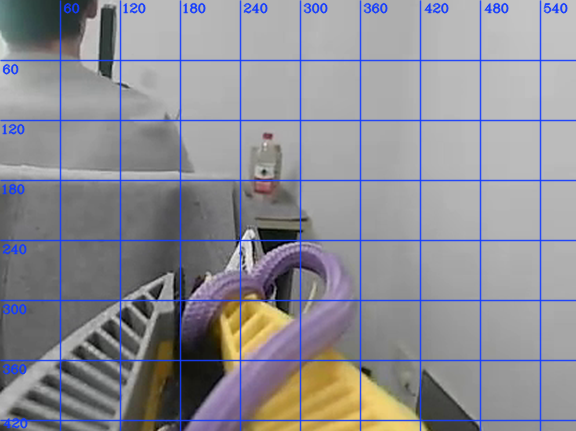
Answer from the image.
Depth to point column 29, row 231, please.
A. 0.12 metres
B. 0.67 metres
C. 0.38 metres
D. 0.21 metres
B.
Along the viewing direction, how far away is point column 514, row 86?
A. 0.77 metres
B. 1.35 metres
B.
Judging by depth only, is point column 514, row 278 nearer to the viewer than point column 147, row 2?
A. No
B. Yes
B.
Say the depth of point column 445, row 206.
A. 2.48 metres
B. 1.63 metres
B.
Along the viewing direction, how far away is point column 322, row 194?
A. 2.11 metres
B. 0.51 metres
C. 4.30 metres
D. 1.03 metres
A.
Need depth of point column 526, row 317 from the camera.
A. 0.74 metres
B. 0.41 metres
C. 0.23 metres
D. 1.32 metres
D.
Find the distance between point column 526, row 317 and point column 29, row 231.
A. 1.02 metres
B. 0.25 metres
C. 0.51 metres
A.
